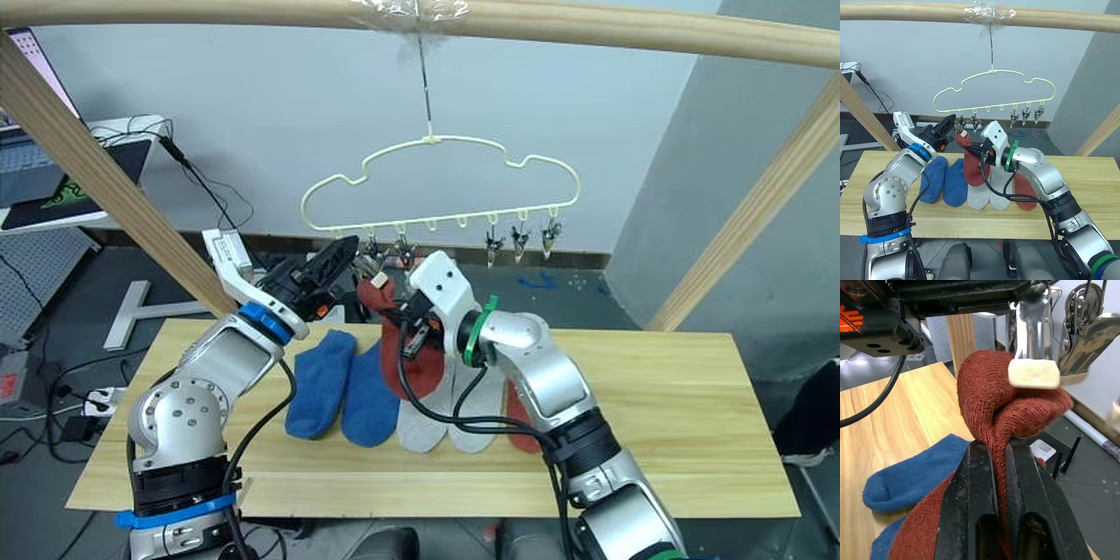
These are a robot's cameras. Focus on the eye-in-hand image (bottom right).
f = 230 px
depth to the spot at pixel (926, 377) = 473 mm
the spot at pixel (929, 420)–the spot at pixel (976, 389) distance = 298 mm
larger camera distance the spot at pixel (976, 389) or the spot at pixel (929, 420) = The spot at pixel (929, 420)
distance camera to the spot at pixel (1054, 498) = 64 mm
3D distance between the spot at pixel (926, 377) and the spot at pixel (1054, 498) = 444 mm
